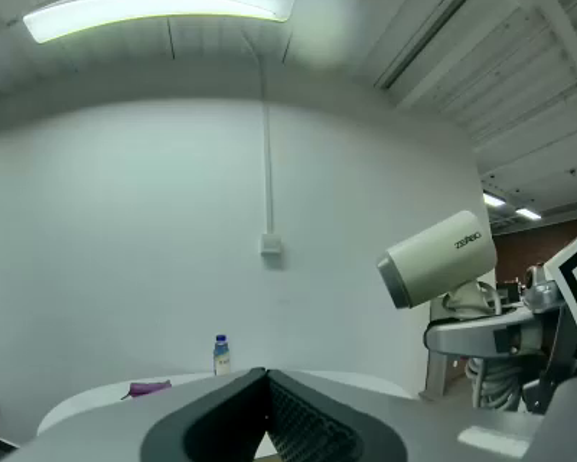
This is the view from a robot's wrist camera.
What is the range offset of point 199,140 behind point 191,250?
About 0.152 metres
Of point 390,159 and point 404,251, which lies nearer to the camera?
Point 404,251
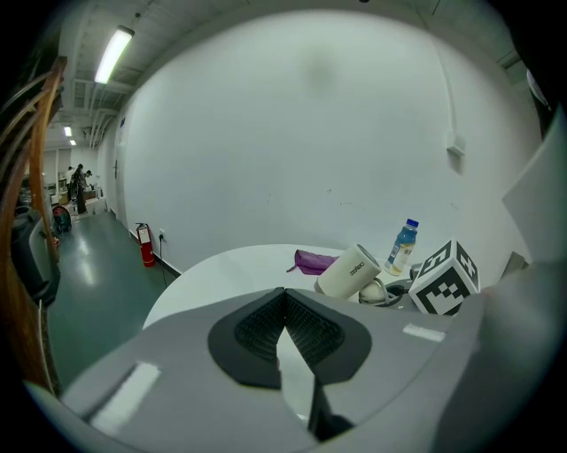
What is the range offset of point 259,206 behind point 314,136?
About 0.141 metres
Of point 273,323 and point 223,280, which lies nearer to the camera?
Point 273,323
